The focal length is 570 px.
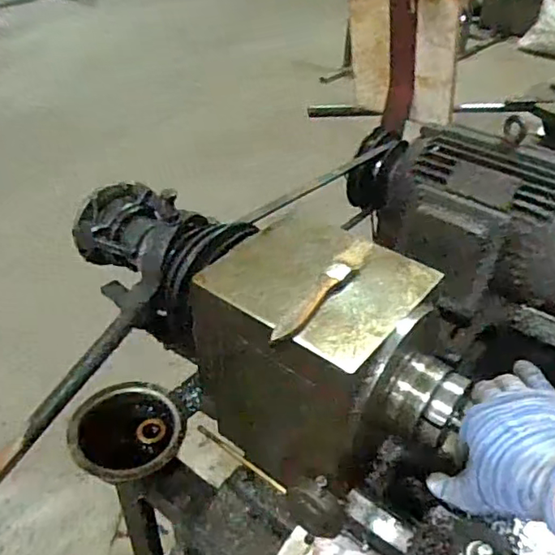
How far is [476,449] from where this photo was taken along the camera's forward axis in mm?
388

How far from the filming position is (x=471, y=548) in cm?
36.9

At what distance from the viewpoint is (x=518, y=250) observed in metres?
0.700

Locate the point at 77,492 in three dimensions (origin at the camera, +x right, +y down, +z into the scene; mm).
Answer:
(-490, 528, 1410)

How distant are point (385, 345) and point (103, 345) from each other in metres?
0.273

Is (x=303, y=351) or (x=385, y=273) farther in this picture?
(x=385, y=273)

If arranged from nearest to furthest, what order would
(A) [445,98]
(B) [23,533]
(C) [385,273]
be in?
(C) [385,273] → (A) [445,98] → (B) [23,533]

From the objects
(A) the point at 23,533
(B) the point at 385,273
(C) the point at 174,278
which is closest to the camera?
(B) the point at 385,273

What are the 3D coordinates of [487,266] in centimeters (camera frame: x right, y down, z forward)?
(24.7, -1.3, 67.6)

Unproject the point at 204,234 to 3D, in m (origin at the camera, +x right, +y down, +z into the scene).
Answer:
(-0.074, -0.044, 0.582)

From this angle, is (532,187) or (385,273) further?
(532,187)

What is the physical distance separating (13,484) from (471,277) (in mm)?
1255

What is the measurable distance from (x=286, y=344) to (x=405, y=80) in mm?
684

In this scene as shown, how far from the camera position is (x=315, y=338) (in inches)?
17.84

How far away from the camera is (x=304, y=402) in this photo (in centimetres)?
48.2

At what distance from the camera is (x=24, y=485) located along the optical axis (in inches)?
56.02

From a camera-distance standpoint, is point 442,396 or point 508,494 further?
point 442,396

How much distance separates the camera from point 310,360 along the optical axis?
452 mm

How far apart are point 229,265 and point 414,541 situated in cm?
28.5

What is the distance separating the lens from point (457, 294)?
0.701 m

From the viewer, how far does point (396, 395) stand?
487mm

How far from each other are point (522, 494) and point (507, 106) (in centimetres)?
111.5

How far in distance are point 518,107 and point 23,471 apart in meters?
1.471
